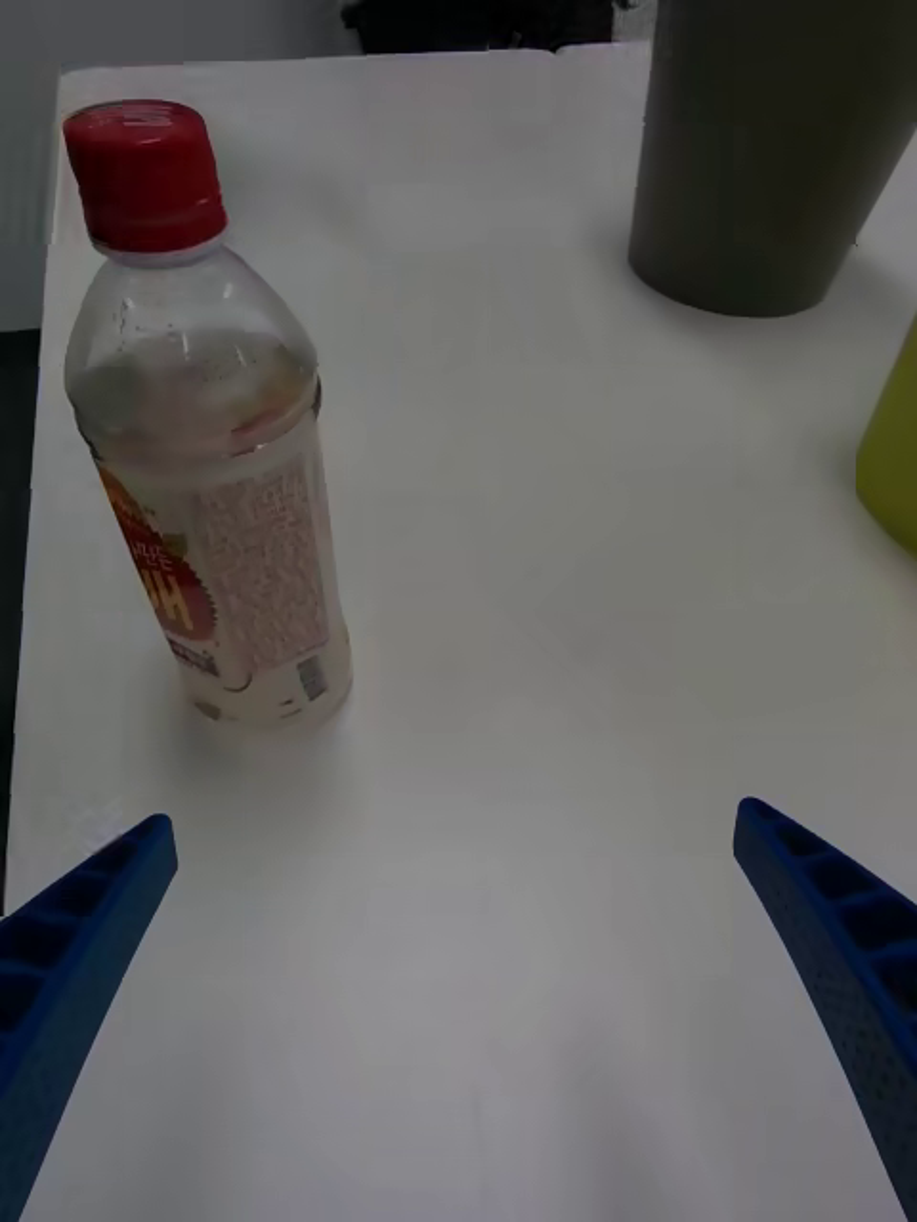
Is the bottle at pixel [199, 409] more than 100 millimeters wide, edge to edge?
No
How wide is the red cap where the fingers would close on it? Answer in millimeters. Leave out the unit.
30
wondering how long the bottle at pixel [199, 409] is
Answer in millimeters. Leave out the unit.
204
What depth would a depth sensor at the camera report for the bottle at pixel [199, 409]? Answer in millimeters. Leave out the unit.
183
